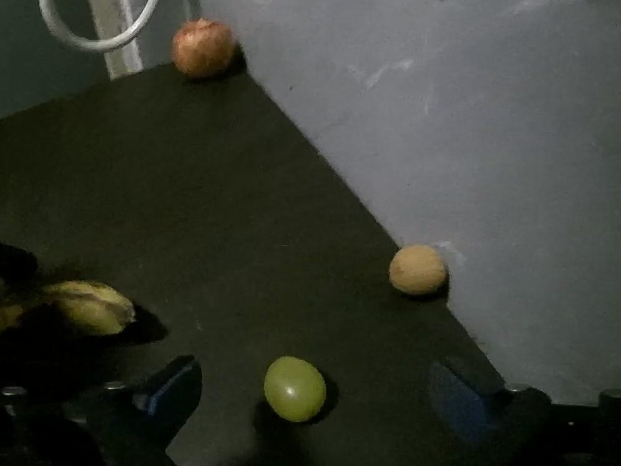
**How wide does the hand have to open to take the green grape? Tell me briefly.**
0.027 m or so.

